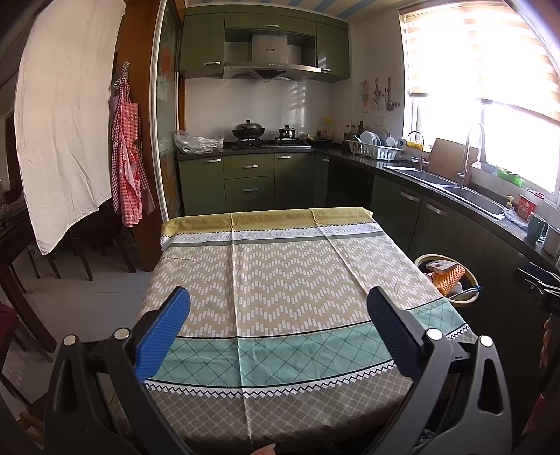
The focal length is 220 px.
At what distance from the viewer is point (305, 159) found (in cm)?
190.9

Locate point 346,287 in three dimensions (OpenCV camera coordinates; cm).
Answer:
(12.9, 11.0, 38.1)

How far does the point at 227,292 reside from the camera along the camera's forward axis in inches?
14.52

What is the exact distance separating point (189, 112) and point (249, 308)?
7.320 ft

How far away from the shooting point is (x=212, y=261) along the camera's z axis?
453 millimetres

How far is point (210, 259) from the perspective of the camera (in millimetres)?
458

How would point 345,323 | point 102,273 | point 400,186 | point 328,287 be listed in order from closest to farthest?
1. point 345,323
2. point 328,287
3. point 400,186
4. point 102,273

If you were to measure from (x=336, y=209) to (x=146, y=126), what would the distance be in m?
1.165

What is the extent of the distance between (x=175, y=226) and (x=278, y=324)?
42.5 cm

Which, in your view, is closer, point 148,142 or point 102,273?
point 148,142

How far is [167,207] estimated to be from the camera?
1.346 metres

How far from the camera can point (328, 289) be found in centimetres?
37.9

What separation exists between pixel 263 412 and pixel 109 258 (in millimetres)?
2044

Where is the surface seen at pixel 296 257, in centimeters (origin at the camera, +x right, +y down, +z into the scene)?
(4.1, 6.1, 47.3)

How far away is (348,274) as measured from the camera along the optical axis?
417 millimetres

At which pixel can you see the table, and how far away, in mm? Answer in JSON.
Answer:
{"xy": [280, 280], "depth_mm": 404}

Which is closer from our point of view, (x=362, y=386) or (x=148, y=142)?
(x=362, y=386)

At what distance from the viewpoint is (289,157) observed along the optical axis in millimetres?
1868

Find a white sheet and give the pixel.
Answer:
[62, 115]
